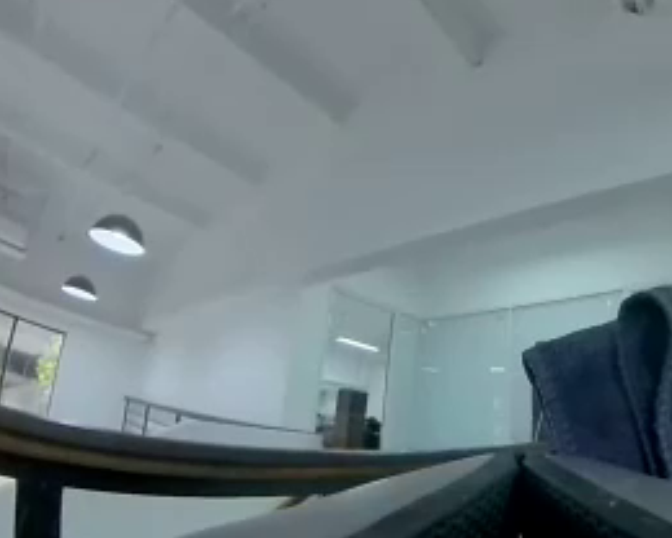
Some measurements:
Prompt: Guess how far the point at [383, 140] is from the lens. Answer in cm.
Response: 404.4 centimetres.

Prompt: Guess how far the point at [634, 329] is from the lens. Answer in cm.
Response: 10.8 centimetres.

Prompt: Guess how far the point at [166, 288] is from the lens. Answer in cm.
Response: 726.0 centimetres.

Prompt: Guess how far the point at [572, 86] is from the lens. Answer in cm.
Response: 249.0 centimetres.

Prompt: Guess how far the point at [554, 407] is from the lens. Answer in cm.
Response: 11.8 centimetres.

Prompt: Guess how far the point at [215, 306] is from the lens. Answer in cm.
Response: 597.6 centimetres.

